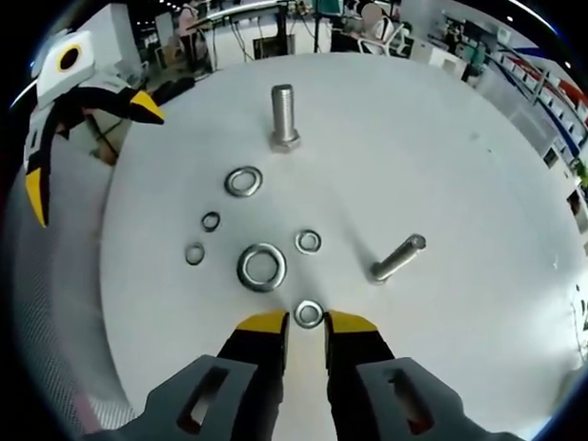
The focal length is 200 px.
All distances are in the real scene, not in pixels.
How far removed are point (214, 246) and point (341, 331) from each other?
109 mm

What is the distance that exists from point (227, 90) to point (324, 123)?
203mm

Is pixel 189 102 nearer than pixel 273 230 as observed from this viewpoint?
No

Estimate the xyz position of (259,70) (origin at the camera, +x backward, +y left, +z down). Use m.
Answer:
(-0.336, 0.073, -0.317)

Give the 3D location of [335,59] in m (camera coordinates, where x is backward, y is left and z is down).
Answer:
(-0.378, -0.102, -0.402)

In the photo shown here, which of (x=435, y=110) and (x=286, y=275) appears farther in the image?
(x=435, y=110)

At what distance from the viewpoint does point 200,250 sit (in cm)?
14.4

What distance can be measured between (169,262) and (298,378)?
0.424ft

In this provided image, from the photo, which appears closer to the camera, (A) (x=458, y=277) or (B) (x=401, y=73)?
(A) (x=458, y=277)

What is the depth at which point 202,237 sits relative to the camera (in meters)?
0.149

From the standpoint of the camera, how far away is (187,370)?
4.9 centimetres

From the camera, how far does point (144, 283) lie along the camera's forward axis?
0.130 m

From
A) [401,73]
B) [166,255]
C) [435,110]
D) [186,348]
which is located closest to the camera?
[186,348]

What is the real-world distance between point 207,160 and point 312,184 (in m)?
0.114

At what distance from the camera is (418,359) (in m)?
0.096

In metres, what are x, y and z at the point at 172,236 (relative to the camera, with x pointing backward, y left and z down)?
(-0.151, 0.103, 0.013)

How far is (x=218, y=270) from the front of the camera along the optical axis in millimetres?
136

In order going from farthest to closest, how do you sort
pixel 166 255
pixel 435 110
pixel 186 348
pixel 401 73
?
pixel 401 73 → pixel 435 110 → pixel 166 255 → pixel 186 348

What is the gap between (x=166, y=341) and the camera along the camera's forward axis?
10.8cm

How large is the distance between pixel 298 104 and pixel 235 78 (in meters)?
0.187

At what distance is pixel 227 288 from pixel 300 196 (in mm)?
91

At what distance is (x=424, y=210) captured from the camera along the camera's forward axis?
156 millimetres

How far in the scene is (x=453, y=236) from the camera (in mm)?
142
